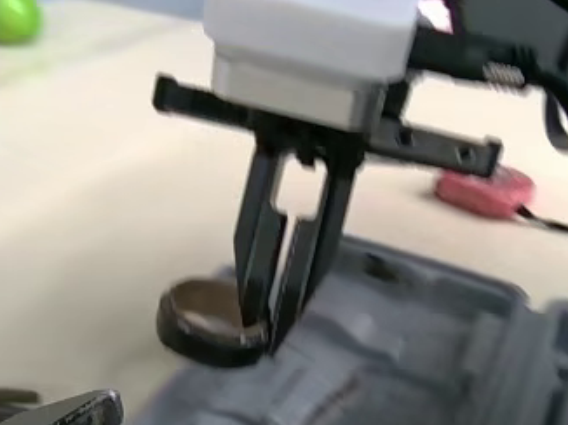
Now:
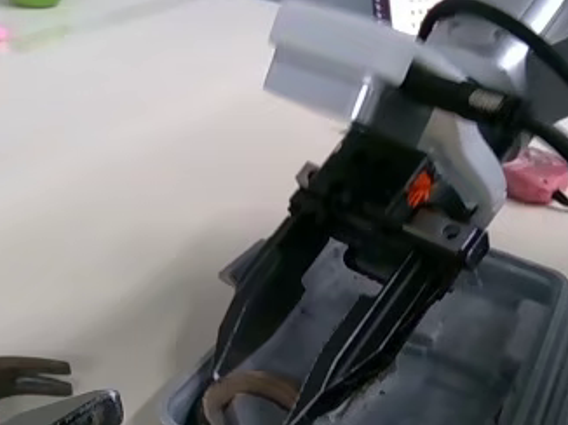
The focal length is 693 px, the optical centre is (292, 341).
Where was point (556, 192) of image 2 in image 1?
[519, 206]
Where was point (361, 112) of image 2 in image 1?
moved
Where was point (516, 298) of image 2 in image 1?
[475, 313]
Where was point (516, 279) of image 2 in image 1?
[475, 294]
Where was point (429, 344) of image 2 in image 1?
[390, 360]
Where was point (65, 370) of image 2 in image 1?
[34, 399]
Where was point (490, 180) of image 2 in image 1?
moved
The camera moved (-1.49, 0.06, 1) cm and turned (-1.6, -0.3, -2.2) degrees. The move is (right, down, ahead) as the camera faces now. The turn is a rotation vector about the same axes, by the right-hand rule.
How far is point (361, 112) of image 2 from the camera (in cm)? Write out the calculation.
Same point in image 1: it moved, so can't triangulate
Depth by eye: about 18.9 cm
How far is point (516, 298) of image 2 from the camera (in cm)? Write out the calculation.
Same point in image 1: (475, 313)
Lens distortion: small
With the camera's turn undone = (475, 313) rotated by (1.6, 0.3, 2.2) degrees = (480, 301)
Shift in x = 480 - 516 = -36 px
Pixels from centre = 480 - 292 = 188 px
Depth = (focal length * move right - pixels from centre * move ahead) / shift = (693 * (-1.49) - 188 * 1) / (-36) = (-1032.57 - 188) / (-36) = -1220.57 / (-36) = 33.9 cm
